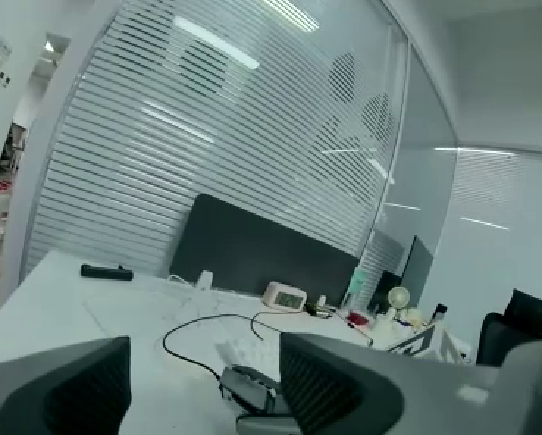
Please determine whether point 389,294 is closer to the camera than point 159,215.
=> no
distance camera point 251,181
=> 26 in
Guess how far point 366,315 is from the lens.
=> 45 in
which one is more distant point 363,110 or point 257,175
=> point 363,110
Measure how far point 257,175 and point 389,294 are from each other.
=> 30 in
